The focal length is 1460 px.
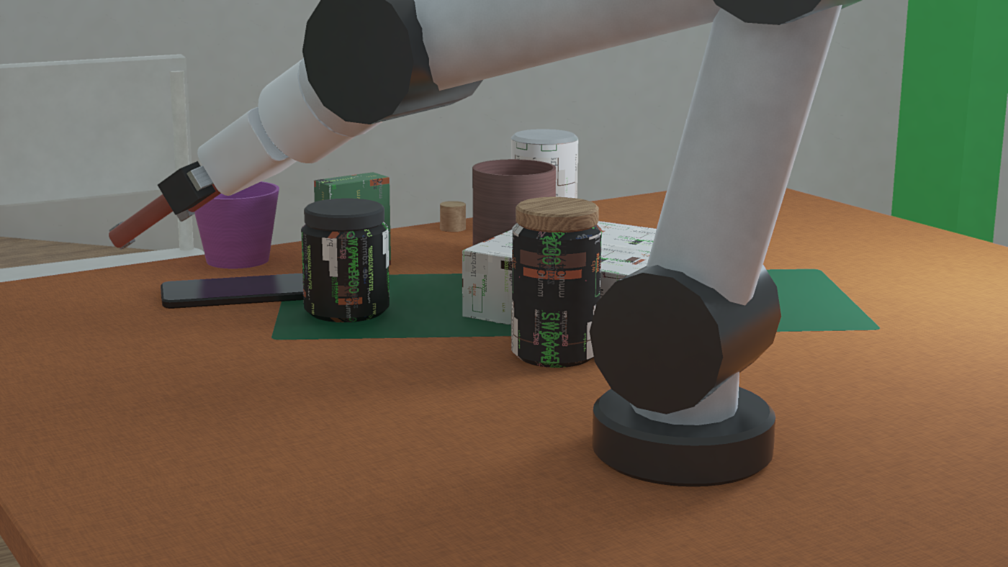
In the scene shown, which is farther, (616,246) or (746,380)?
(616,246)

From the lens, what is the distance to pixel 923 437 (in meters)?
1.05

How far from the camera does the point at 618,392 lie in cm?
98.1

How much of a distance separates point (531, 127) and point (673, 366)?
3.36 metres

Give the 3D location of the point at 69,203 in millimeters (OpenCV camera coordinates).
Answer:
(-1430, -262, 4805)

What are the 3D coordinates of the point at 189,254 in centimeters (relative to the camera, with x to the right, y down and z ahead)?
(-62.8, -5.8, 291.7)

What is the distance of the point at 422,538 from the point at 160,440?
25.1 centimetres

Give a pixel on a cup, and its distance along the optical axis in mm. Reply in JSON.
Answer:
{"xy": [239, 227], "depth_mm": 1468}

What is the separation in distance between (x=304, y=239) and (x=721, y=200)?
1.624ft

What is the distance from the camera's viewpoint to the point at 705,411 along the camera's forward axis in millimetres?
981

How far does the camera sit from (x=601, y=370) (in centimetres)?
98.3

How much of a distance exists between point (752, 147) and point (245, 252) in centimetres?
70.9

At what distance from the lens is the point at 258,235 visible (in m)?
1.48

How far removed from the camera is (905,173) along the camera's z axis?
103.27 inches

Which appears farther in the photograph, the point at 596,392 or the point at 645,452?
the point at 596,392

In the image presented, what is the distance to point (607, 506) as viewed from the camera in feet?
3.08

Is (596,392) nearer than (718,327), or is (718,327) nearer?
(718,327)

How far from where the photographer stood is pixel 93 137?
281.3cm
